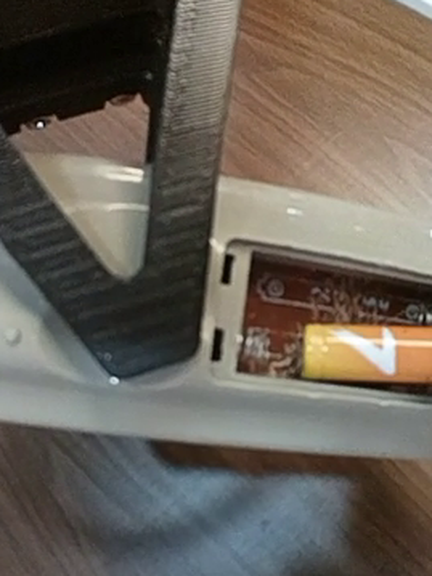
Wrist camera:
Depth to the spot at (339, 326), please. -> 3.7 inches.
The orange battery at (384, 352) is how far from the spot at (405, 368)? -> 0.2 inches.
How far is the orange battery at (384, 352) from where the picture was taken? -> 3.6 inches.
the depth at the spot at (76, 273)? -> 3.0 inches.
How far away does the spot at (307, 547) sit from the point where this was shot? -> 6.5 inches.
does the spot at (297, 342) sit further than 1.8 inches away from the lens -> Yes.
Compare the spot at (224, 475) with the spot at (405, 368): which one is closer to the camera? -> The spot at (405, 368).
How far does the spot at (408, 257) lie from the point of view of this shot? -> 3.8 inches.
